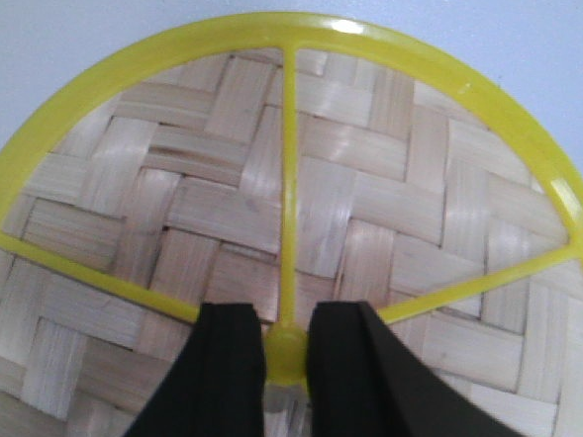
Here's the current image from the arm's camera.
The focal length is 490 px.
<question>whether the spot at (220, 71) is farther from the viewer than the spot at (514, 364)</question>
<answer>yes</answer>
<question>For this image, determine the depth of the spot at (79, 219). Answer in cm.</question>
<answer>14.0cm</answer>
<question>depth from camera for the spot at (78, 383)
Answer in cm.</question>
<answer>12.6cm</answer>
